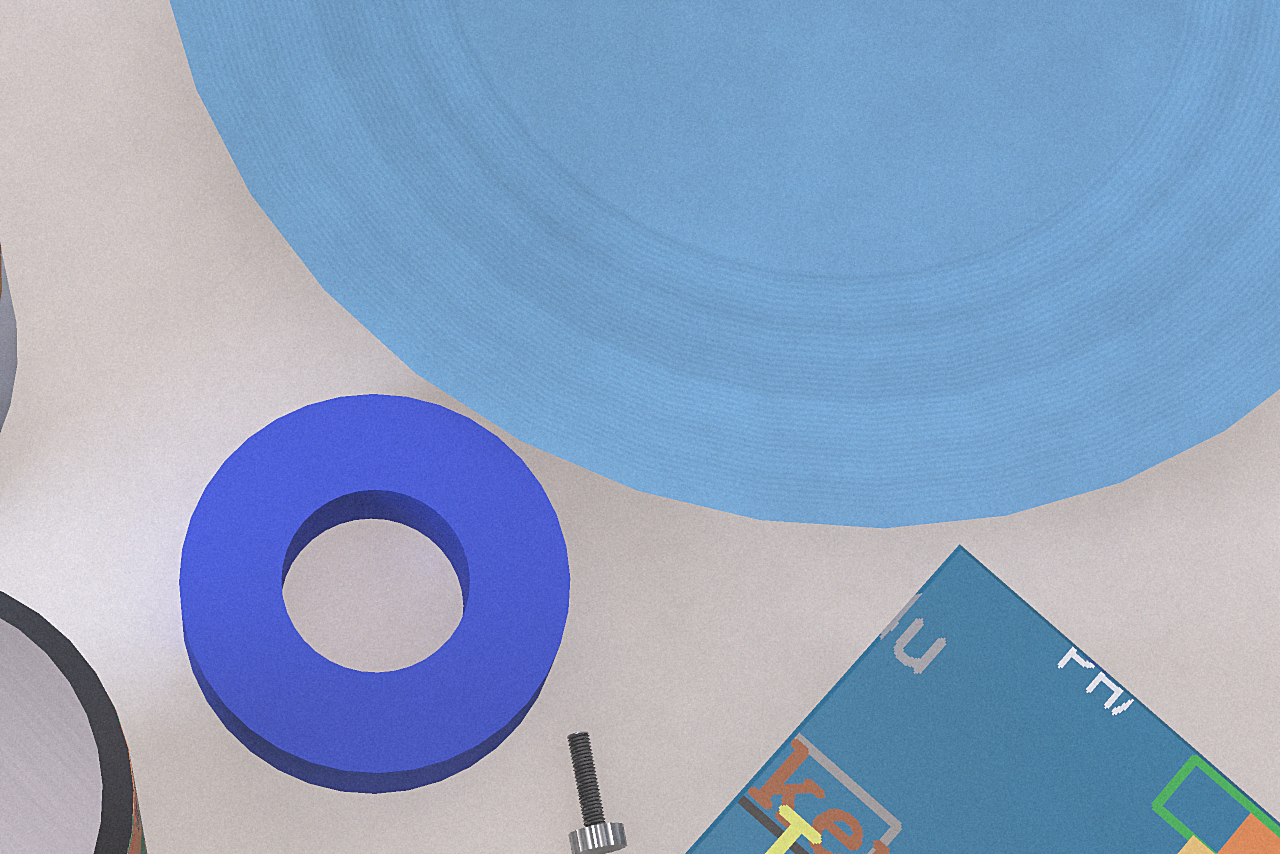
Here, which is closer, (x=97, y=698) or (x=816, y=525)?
(x=97, y=698)

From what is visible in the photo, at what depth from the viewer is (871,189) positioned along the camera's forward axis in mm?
617

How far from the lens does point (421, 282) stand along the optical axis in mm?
588

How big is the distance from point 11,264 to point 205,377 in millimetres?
40

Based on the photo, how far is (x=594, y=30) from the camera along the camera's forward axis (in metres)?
0.620

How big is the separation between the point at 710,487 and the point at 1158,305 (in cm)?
9.2

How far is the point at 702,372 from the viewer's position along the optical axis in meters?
0.594

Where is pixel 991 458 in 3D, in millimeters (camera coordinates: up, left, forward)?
(-6, -62, 589)

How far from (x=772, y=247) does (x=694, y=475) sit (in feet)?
0.178

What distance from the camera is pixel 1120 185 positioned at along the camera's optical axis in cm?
62.1

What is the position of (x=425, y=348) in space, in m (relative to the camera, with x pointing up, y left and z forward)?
(0.014, 0.037, 0.581)

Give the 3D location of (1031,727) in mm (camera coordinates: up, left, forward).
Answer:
(-46, -60, 515)

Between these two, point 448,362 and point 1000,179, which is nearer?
point 448,362

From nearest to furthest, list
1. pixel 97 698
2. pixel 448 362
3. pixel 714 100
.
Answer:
pixel 97 698, pixel 448 362, pixel 714 100

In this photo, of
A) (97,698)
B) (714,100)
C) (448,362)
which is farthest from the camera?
(714,100)

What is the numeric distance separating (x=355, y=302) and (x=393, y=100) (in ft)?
0.146

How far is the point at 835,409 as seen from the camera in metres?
0.593

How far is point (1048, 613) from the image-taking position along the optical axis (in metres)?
0.602

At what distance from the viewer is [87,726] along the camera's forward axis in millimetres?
454

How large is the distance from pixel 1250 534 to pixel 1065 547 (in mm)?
35

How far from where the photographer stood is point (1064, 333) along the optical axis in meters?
0.605

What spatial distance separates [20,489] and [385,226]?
0.079 meters
